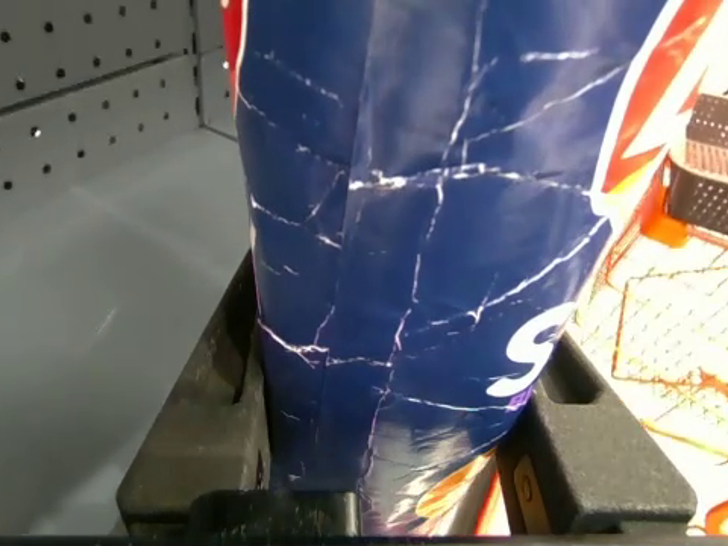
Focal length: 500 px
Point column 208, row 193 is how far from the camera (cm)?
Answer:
25.7 cm
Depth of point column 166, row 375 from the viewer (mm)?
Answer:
177 mm
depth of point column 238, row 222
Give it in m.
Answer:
0.245 m
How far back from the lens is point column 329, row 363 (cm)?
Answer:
7.0 cm
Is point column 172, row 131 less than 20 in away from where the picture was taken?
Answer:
yes
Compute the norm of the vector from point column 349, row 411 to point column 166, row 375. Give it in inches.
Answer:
4.9 in
